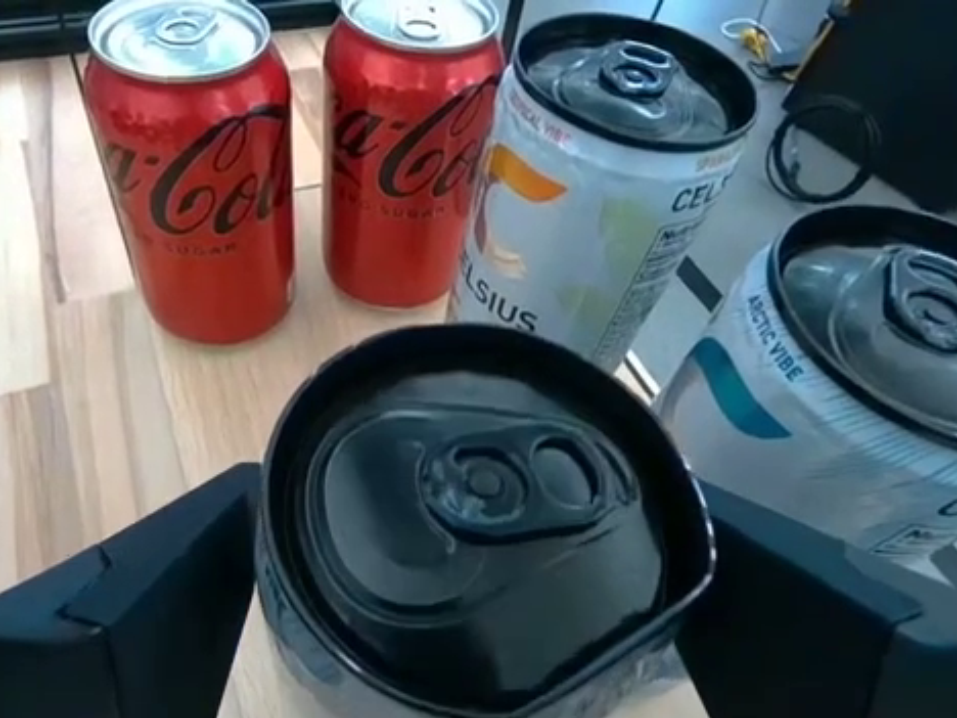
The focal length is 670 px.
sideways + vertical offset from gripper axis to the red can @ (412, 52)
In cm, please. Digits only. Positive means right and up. (-0.4, 7.7)
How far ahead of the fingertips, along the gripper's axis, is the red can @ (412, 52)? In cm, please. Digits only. 13.9
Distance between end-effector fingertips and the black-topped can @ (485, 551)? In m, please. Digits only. 0.027
